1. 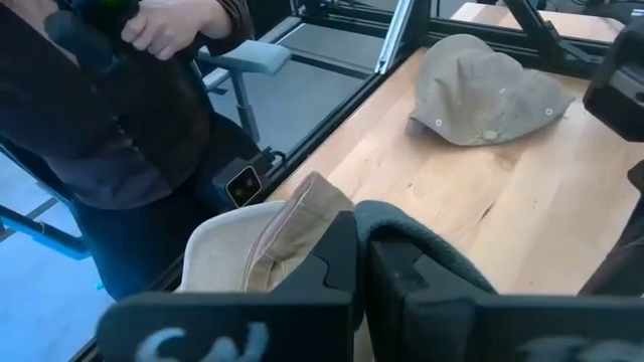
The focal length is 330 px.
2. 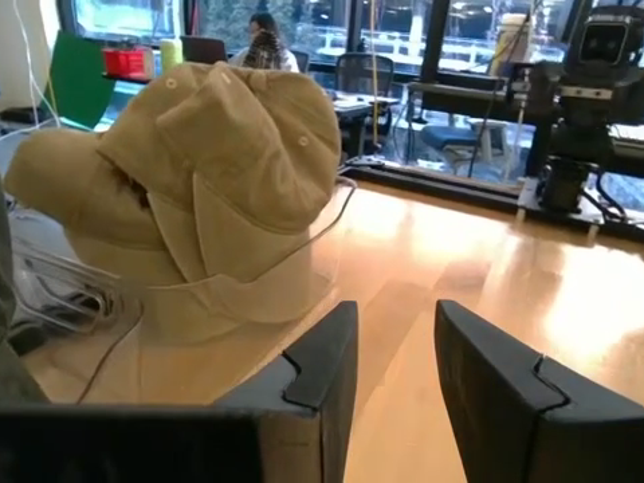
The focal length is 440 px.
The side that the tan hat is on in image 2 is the left.
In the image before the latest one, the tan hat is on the right.
